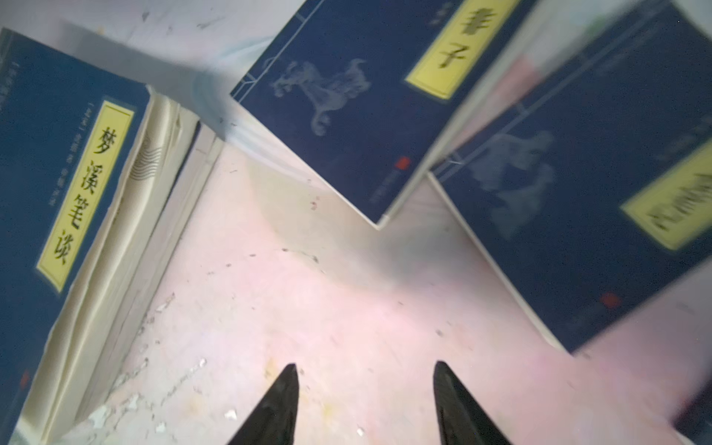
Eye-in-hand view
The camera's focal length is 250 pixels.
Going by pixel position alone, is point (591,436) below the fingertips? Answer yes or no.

yes

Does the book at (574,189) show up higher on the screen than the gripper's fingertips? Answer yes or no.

yes

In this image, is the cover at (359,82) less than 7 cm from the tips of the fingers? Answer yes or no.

no

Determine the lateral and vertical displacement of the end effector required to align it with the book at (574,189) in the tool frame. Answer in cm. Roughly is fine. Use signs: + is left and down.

-14, -4

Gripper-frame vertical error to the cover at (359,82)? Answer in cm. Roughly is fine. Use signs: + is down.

-9

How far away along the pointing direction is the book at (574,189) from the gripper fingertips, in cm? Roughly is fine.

9

